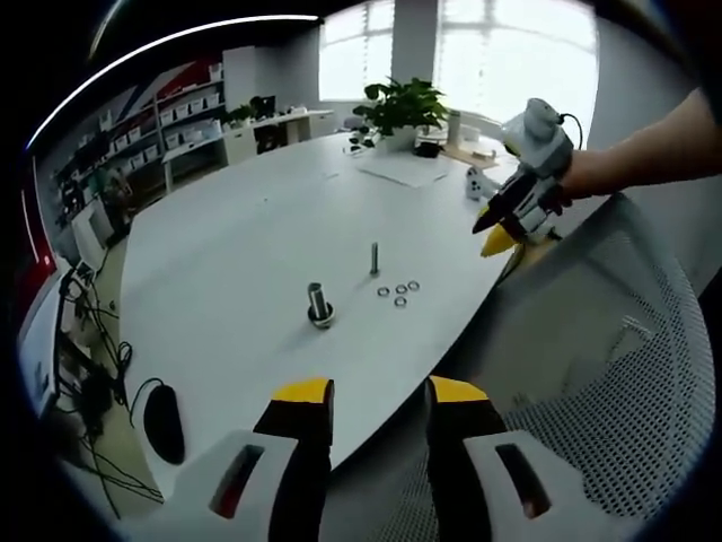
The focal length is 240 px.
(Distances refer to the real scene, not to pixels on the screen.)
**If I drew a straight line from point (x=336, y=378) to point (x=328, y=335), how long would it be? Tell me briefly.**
Roughly 6.3 cm in a straight line.

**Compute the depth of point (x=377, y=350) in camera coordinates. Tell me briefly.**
Roughly 29.5 cm from the viewpoint.

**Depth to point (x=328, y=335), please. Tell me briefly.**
30.9 cm from the camera.

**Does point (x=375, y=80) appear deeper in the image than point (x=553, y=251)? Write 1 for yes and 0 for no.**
1

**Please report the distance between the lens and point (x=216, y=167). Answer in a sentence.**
It's about 342.4 cm away.

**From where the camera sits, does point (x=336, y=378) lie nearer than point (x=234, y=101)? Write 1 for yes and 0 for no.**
1

